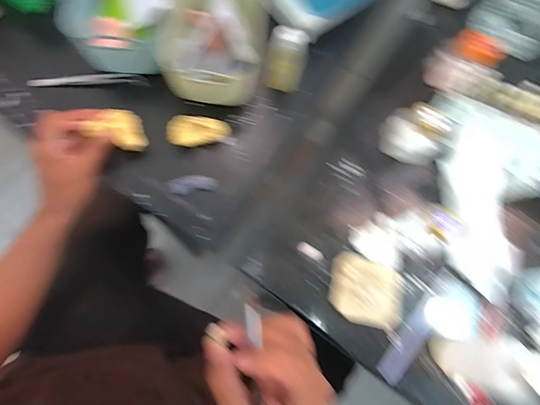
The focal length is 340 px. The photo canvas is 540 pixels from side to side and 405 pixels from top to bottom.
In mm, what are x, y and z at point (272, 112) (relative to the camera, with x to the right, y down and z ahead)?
(3, -135, 509)

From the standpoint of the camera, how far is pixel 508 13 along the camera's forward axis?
0.498 m

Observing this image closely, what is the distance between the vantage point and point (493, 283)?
0.393 metres

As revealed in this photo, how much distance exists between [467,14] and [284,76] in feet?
0.982

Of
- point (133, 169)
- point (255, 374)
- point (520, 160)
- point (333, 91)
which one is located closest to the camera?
point (255, 374)

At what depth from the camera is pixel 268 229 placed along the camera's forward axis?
0.396 metres

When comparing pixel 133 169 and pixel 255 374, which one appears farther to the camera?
pixel 133 169

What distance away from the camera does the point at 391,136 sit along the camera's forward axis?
412mm

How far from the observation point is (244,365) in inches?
8.72

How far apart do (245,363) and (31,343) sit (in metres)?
0.425

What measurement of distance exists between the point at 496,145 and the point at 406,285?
20.1 centimetres

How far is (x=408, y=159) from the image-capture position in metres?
0.419

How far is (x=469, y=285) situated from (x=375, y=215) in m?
0.132

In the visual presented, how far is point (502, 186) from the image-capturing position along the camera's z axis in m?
0.410

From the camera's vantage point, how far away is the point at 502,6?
1.637 feet

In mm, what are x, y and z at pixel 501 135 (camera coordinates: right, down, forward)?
(277, -80, 415)

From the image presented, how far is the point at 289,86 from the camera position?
0.500m

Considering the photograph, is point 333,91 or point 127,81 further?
point 333,91

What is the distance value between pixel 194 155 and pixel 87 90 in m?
0.188

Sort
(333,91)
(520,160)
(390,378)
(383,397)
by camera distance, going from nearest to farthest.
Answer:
(390,378) < (520,160) < (333,91) < (383,397)

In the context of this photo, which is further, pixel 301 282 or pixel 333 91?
pixel 333 91

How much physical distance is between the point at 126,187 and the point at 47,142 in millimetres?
109

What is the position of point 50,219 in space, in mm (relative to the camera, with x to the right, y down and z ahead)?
(-260, 20, 390)
